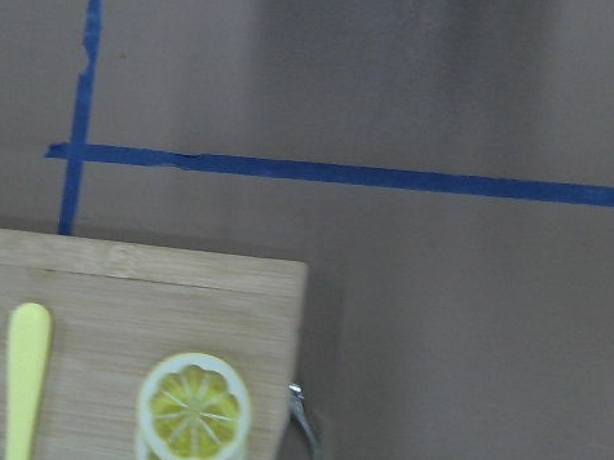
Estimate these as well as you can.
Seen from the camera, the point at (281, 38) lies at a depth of 32.6 cm.
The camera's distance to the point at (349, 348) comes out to 31.8 cm.
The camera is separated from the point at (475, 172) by 31.6 cm.
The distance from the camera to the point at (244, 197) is 32.5 cm.
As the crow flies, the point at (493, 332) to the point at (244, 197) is 14.8 cm.
